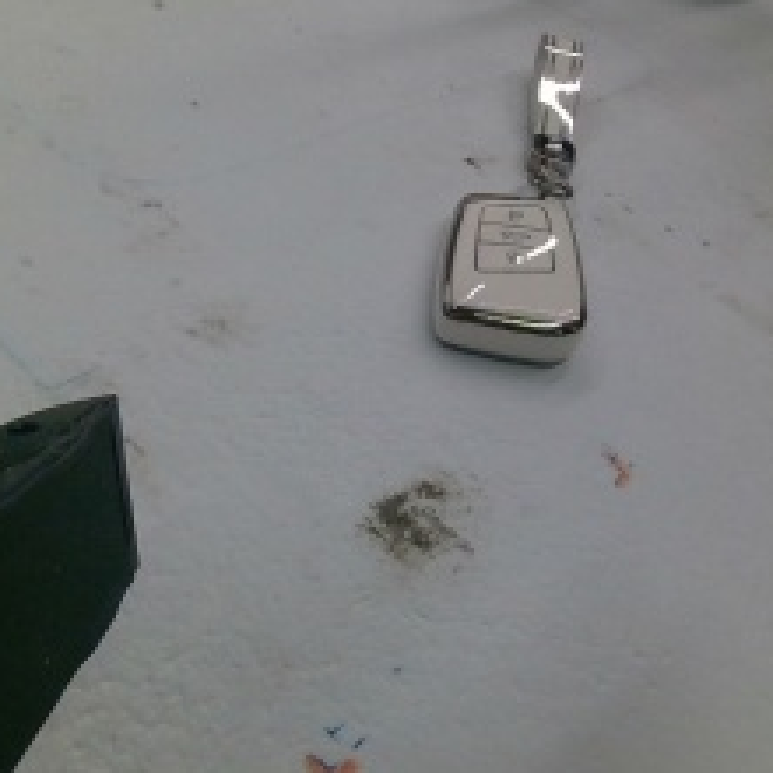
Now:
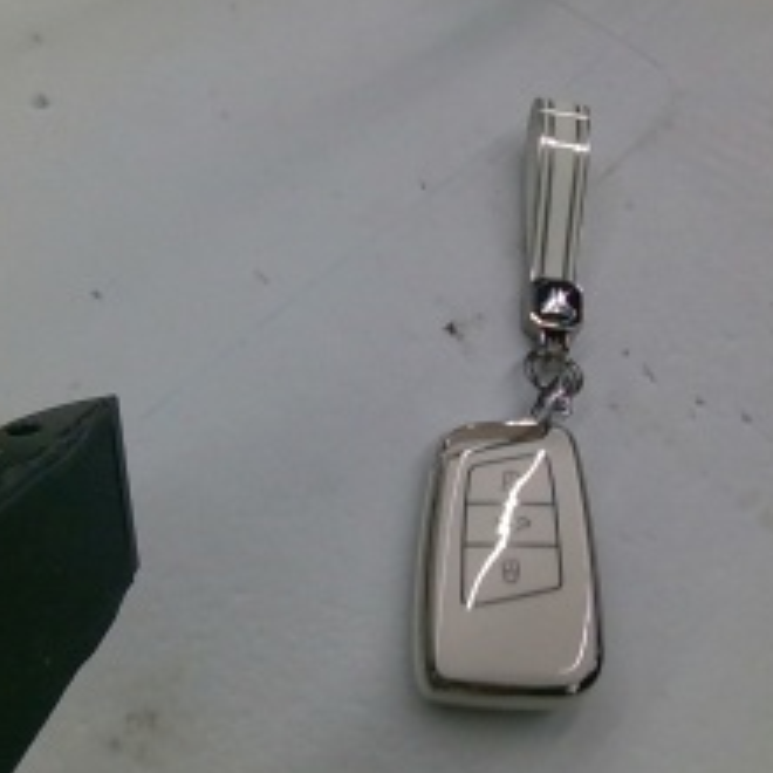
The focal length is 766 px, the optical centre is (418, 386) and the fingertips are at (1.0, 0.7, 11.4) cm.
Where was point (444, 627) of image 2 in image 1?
[460, 282]
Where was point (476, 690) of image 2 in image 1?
[483, 322]
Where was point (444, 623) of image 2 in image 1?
[460, 280]
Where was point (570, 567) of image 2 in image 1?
[562, 264]
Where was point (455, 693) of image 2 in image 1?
[465, 328]
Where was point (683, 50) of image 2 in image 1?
[659, 47]
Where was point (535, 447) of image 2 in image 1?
[535, 203]
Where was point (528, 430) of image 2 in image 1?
[530, 195]
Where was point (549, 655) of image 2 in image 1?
[544, 306]
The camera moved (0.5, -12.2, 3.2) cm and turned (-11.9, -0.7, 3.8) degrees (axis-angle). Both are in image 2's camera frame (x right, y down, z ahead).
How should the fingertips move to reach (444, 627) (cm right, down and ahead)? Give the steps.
Same point in image 1: (460, 282)
Lens distortion: small
Without the rotation = (460, 282) rotated by (11.9, 0.7, -3.8) degrees = (459, 110)
Disparity in y = 110 − 627 = -517 px
Pixels from centre = 110 − 386 = -276 px
Depth = (focal length × move down − pixels from centre × move ahead) / disparity = (766 × (-12.2) − (-276) × 3.2) / (-517) = (-9345.2 − (-883.2)) / (-517) = -8462 / (-517) = 16.4 cm
Right of the camera = (x − centre x) × depth / focal length = (444 − 418) × 16.4 / 766 = 0.6 cm
Down from the camera = (y − centre y) × depth / focal length = (627 − 386) × 16.4 / 766 = 5.2 cm
Offset = (right, down, depth) − fingertips = (0.6, 5.2, 16.4) − (1.0, 0.7, 11.4) = (-0.4, 4.5, 5.0) cm
Would the fingertips close on that exact spot? no
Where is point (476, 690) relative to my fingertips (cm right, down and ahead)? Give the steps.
Same point in image 1: (483, 322)
Lens distortion: small
Without the rotation = (483, 322) rotated by (11.9, 0.7, -3.8) degrees = (485, 152)
Disparity in y = 152 − 690 = -538 px
Pixels from centre = 152 − 386 = -234 px
Depth = (focal length × move down − pixels from centre × move ahead) / disparity = (766 × (-12.2) − (-234) × 3.2) / (-538) = (-9345.2 − (-748.8)) / (-538) = -8596.4 / (-538) = 16.0 cm
Right of the camera = (x − centre x) × depth / focal length = (476 − 418) × 16.0 / 766 = 1.2 cm
Down from the camera = (y − centre y) × depth / focal length = (690 − 386) × 16.0 / 766 = 6.3 cm
Offset = (right, down, depth) − fingertips = (1.2, 6.3, 16.0) − (1.0, 0.7, 11.4) = (0.2, 5.6, 4.6) cm
Would the fingertips close on that exact spot? no
